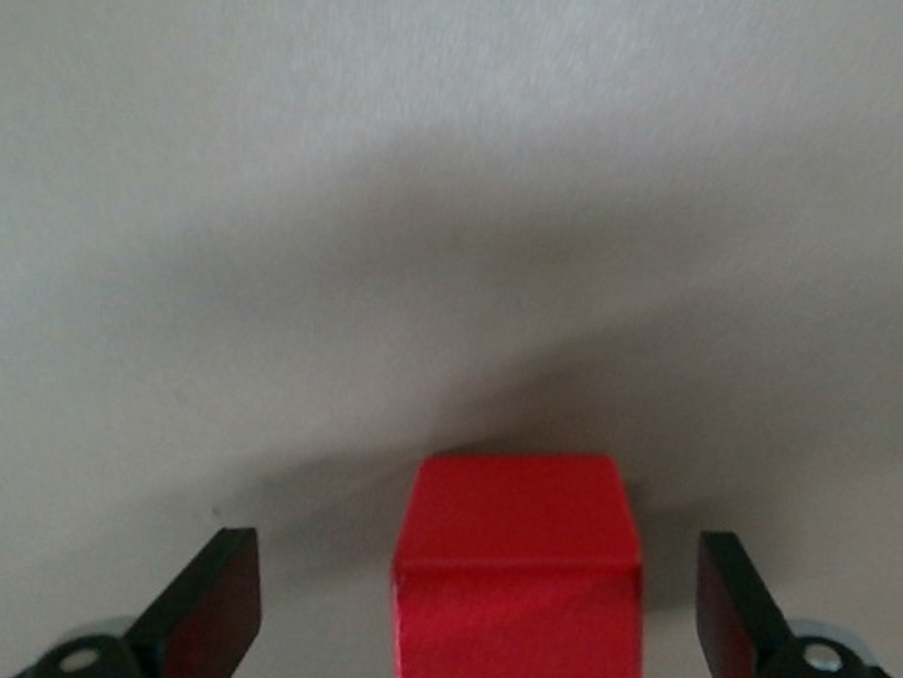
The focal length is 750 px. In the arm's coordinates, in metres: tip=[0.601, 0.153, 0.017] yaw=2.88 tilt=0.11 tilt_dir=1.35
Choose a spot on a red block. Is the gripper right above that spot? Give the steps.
Red block: pixel (516, 586)
Spot straight below the gripper: (480, 548)
Error right in the picture ≈ 0.008 m
Error up in the picture ≈ 0.008 m (as if seen from straight overhead; perspective puts the point's pixel below the landing spot)
Picture right, in the arm's axes = (cos(yaw), sin(yaw)) = (cos(2.88), sin(2.88)) = (-0.966, 0.259)
Picture up, in the arm's axes = (-sin(yaw), cos(yaw)) = (-0.259, -0.966)
Move = error right × picture right + error up × picture up = 0.008 × (-0.966, 0.259) + 0.008 × (-0.259, -0.966) = (-0.010, -0.006) m
Goal = tip + move = (0.601, 0.153) + (-0.010, -0.006) = (0.591, 0.147) m
Distance to move = √((-0.010)² + (-0.006)²) = 0.012 m
Lined up (within 0.02 m)? 0.012 < 0.02, so yes
